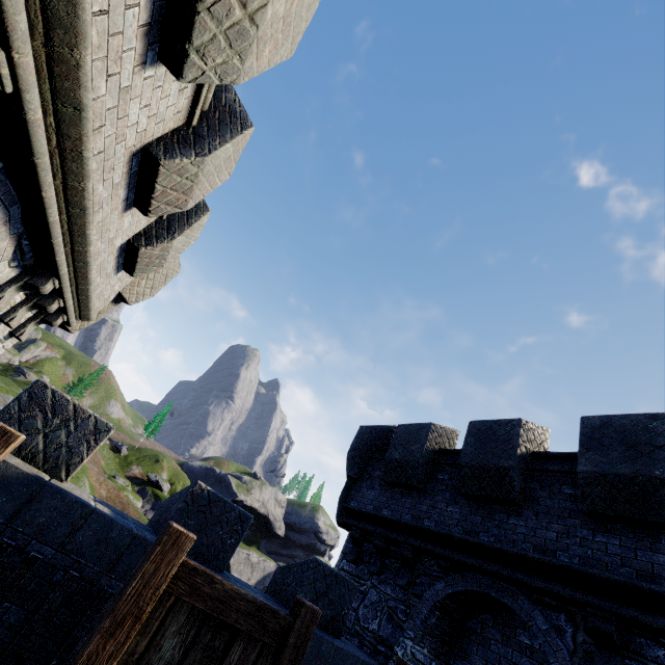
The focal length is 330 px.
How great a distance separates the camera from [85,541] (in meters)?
4.49

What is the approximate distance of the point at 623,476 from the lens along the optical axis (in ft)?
18.0

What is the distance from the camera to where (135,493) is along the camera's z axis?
168ft

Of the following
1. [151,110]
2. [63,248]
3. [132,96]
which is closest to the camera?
[132,96]

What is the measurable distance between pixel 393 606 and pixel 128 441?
74786mm

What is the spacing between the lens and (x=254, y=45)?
10.8 feet

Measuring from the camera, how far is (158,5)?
275cm

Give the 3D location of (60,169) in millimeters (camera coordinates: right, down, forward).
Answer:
(-2815, -1685, 3445)

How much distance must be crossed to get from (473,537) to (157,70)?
914 cm

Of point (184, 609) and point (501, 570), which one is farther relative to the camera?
point (501, 570)

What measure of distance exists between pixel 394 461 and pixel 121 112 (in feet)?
31.2

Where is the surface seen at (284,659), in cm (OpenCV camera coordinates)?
(-29, 195, 198)

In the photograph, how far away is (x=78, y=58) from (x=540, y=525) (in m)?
9.01

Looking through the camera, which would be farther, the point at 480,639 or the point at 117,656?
the point at 480,639

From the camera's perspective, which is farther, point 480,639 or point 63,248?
point 480,639

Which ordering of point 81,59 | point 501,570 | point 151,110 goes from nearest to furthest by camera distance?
point 81,59, point 151,110, point 501,570

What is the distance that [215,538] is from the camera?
233 inches

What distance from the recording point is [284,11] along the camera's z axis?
3270 millimetres

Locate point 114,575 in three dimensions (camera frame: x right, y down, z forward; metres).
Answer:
(-2.99, 3.34, 4.57)

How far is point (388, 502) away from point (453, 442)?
8.51 feet

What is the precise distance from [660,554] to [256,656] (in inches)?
246

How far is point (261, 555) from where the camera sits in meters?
72.3

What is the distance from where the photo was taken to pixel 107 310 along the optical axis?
8.38 meters
